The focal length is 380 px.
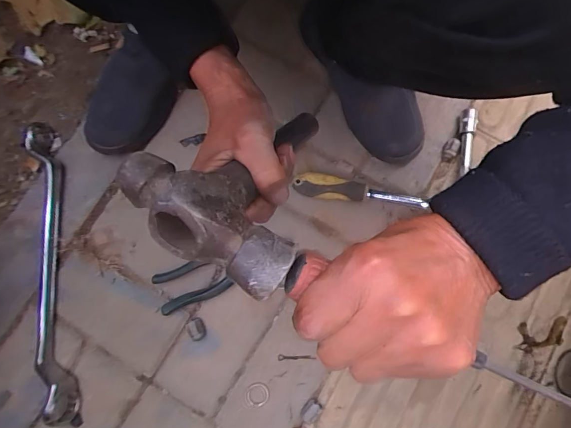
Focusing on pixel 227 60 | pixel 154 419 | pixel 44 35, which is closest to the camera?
pixel 227 60

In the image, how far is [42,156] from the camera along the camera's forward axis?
22.40 inches

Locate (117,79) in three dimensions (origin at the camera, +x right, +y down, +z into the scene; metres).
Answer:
(-0.232, -0.187, 0.518)

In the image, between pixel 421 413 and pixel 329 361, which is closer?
pixel 329 361

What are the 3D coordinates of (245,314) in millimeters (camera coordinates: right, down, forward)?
(-55, 140, 526)

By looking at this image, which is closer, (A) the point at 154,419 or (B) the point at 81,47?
(A) the point at 154,419

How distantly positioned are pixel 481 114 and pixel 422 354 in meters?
0.507

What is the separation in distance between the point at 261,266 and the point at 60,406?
0.457 m

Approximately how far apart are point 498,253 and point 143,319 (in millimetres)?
463

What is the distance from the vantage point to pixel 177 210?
195 mm

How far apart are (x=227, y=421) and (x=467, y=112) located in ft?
1.827

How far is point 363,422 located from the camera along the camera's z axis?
50.2 centimetres

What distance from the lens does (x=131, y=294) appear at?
0.532m

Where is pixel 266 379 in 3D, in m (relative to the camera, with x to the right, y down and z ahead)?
(-0.025, 0.224, 0.512)

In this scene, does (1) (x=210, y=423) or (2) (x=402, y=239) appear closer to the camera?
(2) (x=402, y=239)

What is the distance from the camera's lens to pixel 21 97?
618 millimetres

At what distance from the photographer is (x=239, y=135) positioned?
266mm

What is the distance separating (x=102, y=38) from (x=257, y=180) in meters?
0.546

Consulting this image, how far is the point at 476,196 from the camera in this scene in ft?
0.691

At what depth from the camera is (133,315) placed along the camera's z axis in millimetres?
523

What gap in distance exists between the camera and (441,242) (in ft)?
0.686

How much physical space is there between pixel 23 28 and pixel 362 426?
32.03 inches

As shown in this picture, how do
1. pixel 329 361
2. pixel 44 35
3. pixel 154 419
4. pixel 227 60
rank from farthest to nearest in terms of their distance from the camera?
pixel 44 35, pixel 154 419, pixel 227 60, pixel 329 361
